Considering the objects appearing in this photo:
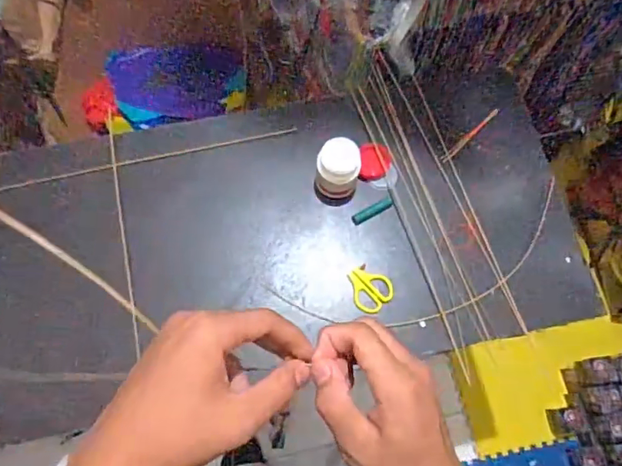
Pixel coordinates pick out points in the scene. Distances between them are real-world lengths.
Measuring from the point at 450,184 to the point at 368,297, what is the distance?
20.9 centimetres

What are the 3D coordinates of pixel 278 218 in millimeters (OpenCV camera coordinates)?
(-46, -21, 717)

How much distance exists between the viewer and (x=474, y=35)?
0.897 m

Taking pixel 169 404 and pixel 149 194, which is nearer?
pixel 169 404

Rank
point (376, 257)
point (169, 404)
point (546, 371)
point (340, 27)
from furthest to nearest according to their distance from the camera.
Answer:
point (546, 371)
point (340, 27)
point (376, 257)
point (169, 404)

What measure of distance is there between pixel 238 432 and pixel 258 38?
1.229 meters

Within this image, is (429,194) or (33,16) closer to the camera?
(429,194)

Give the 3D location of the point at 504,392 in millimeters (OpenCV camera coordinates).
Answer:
(517, 426, 1377)

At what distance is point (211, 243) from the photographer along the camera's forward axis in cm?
71.0

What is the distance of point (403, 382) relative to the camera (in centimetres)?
32.3

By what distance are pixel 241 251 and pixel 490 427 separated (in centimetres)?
98.8

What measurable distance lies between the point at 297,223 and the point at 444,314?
23.1cm

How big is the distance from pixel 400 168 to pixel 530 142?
208mm

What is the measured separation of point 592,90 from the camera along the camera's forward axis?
1.123 metres

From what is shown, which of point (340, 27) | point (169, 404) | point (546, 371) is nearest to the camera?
point (169, 404)

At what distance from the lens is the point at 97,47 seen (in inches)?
50.27

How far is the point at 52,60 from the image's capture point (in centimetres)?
120.8

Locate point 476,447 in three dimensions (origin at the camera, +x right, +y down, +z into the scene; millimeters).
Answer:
(417, 542, 1301)

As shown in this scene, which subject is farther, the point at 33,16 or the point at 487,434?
the point at 487,434

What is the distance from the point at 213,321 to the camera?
30.6 centimetres

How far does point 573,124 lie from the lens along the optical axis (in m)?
1.240

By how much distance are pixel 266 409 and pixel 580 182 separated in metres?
1.378

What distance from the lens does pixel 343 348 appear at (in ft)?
1.127
